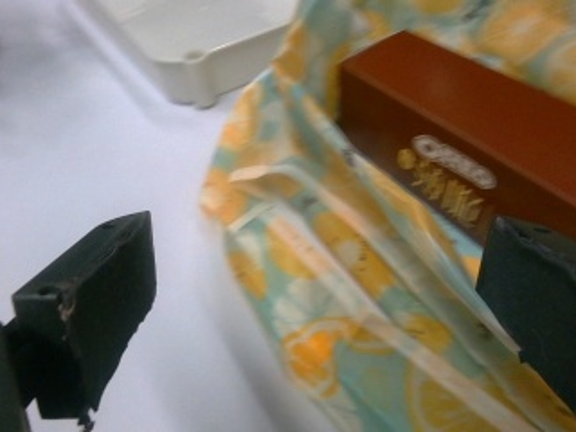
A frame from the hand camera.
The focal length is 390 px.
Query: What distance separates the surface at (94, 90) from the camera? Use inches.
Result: 12.1
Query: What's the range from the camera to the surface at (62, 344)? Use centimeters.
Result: 6.2
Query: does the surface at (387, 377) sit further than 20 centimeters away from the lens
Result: no
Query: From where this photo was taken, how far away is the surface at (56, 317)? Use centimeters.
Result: 6.1
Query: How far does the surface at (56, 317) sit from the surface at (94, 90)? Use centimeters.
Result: 29.7
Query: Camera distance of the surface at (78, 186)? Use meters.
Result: 0.235
